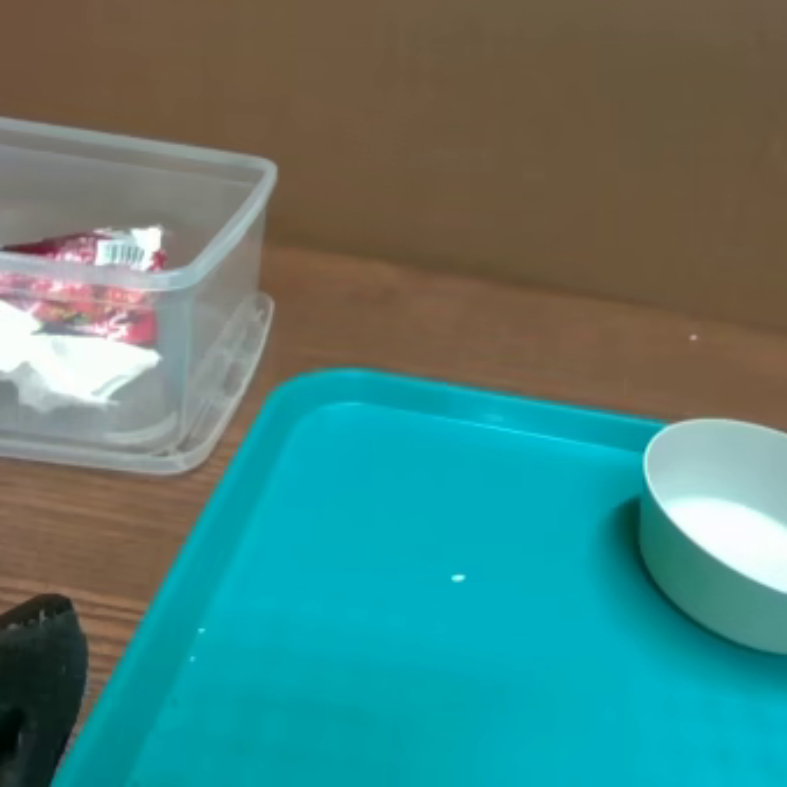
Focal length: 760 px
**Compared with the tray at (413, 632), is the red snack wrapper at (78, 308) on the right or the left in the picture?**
left

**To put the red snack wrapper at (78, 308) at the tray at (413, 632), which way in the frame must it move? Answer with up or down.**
down

